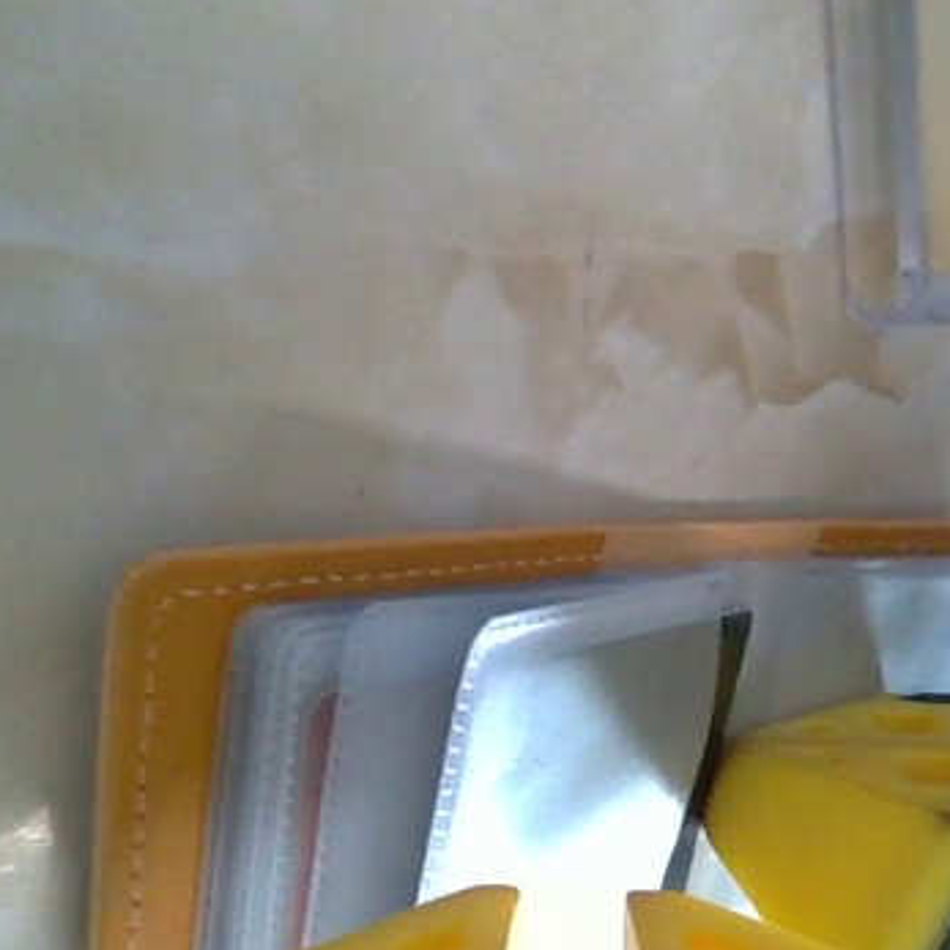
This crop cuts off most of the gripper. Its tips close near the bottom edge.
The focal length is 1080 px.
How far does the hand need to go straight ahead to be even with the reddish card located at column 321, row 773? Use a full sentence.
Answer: Projected onto the approach axis, the distance from the fingertips to the reddish card located at column 321, row 773 comes to 0.7 inches.
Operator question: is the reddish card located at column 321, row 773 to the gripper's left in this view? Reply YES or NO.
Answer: YES
